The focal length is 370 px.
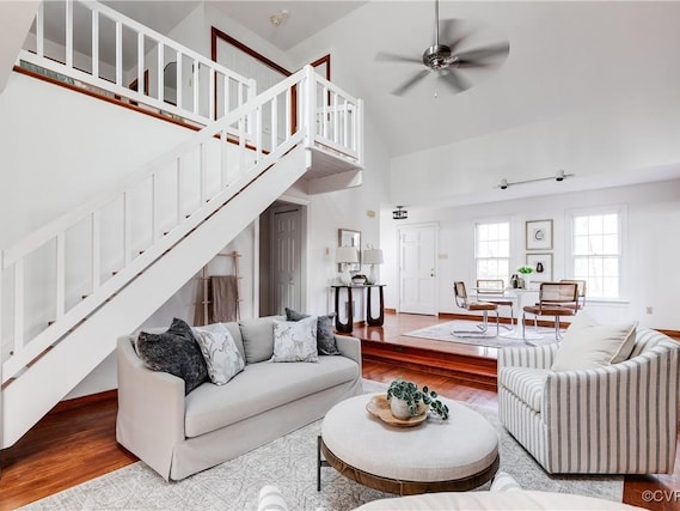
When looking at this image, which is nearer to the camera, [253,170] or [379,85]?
[253,170]

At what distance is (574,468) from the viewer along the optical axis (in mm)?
2133

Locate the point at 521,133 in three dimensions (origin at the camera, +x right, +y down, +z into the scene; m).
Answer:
(2.89, -1.94, 5.98)

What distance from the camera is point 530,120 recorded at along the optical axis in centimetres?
583

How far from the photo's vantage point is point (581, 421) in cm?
212

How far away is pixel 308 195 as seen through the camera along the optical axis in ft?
18.8

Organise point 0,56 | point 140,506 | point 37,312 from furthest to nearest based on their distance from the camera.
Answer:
point 37,312
point 0,56
point 140,506

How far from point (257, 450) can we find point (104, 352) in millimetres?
1229

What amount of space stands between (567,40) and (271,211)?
4.80 meters

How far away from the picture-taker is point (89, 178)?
10.6 feet

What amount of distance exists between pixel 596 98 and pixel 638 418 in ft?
15.7

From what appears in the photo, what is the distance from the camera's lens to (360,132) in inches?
194

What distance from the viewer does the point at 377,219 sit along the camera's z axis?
23.5ft

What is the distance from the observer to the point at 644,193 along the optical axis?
236 inches

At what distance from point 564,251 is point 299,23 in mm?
5842

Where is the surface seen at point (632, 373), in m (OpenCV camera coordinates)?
(1.61, 0.65, 2.08)

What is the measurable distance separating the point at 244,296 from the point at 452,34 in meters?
3.60

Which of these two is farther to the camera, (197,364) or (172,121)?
(172,121)

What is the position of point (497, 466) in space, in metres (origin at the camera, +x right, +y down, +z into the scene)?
(0.74, 0.99, 1.77)

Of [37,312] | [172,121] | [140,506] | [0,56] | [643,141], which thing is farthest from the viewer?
[643,141]

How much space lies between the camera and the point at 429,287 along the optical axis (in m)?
8.09

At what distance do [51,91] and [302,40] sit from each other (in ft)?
13.6

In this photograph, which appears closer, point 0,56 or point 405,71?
point 0,56
